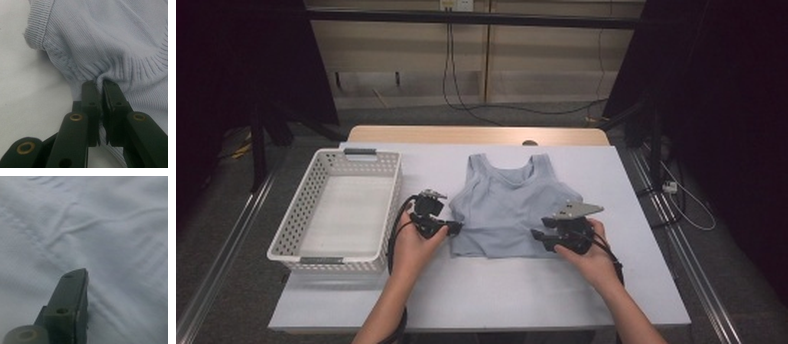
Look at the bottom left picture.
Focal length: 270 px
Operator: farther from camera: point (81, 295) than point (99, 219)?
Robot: No
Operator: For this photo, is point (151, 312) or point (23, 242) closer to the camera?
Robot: Point (151, 312)
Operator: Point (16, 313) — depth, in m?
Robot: Around 0.105 metres
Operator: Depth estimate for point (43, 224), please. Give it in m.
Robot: Around 0.125 metres
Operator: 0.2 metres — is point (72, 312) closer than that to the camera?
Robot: Yes
